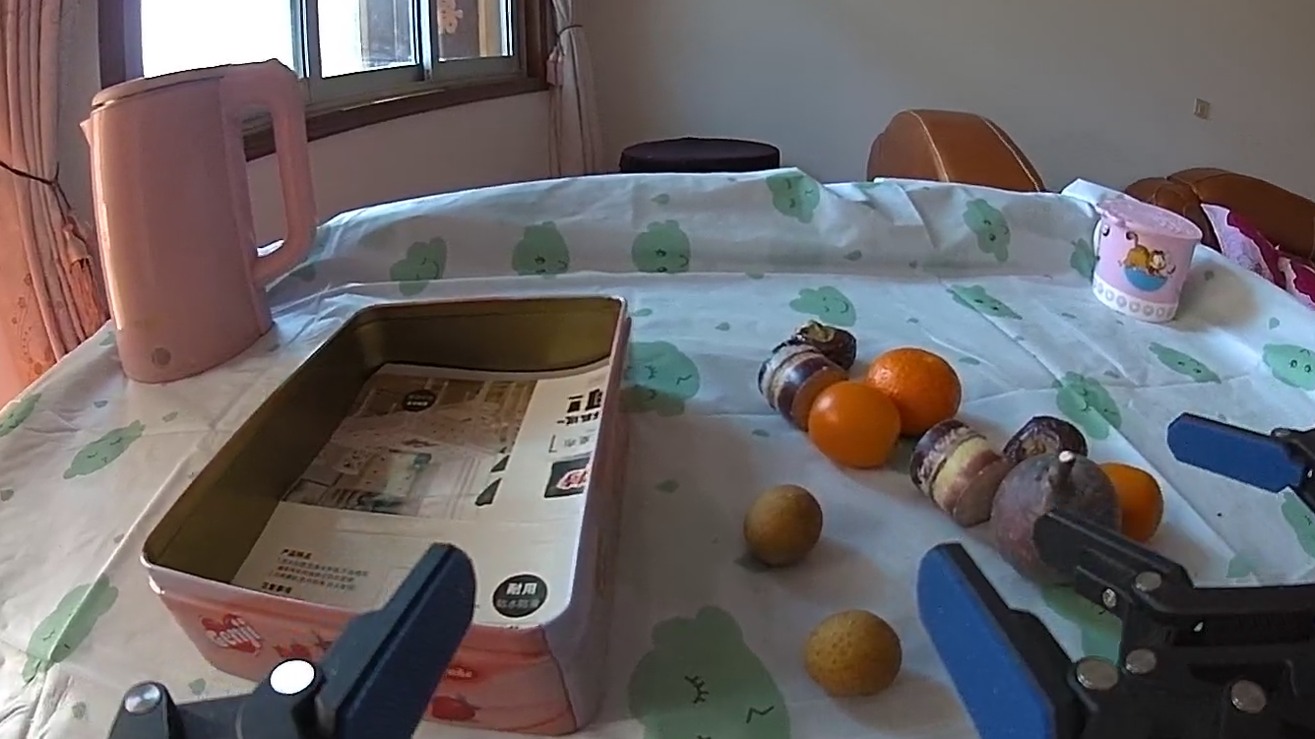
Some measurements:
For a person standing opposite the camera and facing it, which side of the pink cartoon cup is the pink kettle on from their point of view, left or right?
Right.
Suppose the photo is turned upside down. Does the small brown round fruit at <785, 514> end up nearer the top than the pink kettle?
Yes.
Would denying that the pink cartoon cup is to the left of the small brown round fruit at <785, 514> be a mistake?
No.
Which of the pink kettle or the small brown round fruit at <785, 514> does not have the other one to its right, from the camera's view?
The small brown round fruit.
